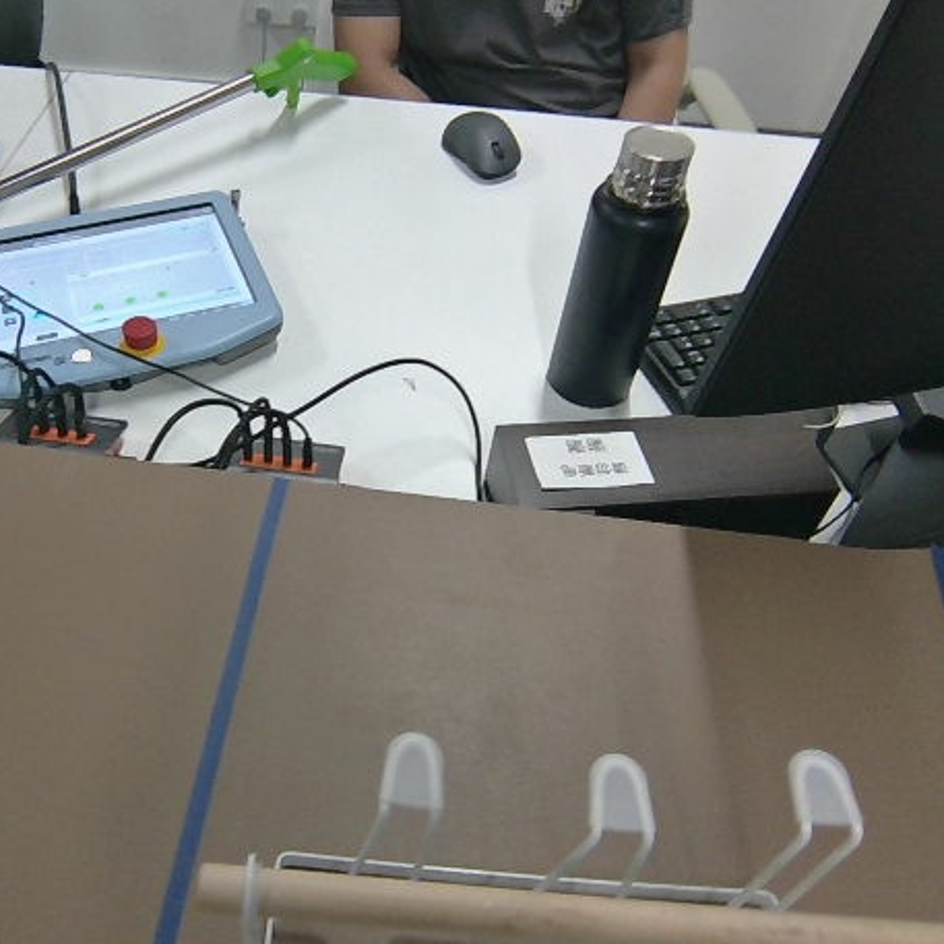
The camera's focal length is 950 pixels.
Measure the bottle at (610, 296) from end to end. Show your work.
True size: about 22.5 cm
Edges: (575, 402), (665, 132)
Size in pixels = sqrt((665 - 575)^2 + (402 - 132)^2) = 285 px
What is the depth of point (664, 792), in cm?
47.5
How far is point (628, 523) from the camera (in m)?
0.585
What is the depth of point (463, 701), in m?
0.505
